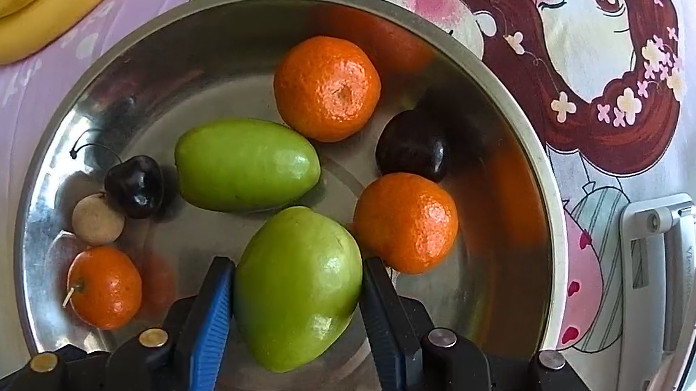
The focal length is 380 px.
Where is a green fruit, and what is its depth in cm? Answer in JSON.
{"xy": [297, 276], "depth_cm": 10.1}
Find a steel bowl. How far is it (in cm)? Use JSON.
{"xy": [205, 60], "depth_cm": 16.5}
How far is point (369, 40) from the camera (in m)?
0.141
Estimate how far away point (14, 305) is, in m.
0.174
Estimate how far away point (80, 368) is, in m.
0.070
